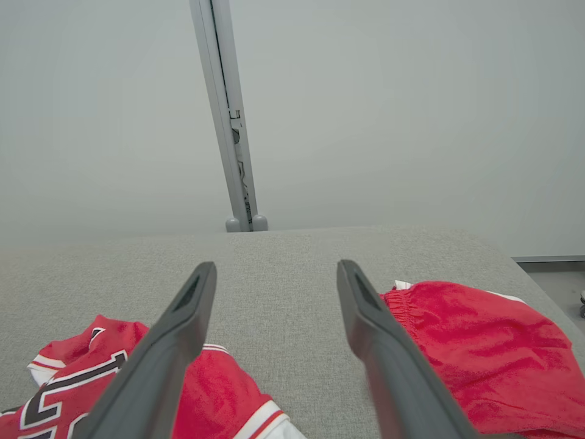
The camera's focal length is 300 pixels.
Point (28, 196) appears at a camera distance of 718 millimetres.
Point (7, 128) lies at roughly 627 millimetres from the camera.
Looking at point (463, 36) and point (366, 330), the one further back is point (463, 36).
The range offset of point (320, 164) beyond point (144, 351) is 649 millimetres.
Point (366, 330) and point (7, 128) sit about 901 millimetres from each other.
